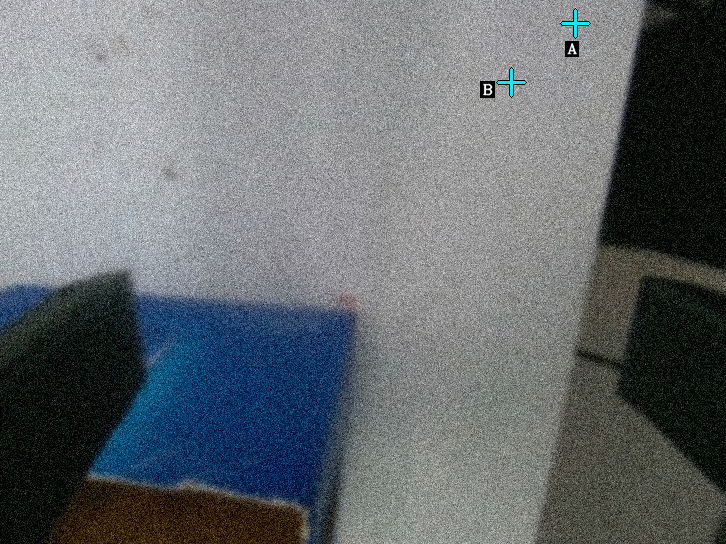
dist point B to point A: 4.0 centimetres.
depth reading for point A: 25.6 centimetres.
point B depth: 26.7 centimetres.
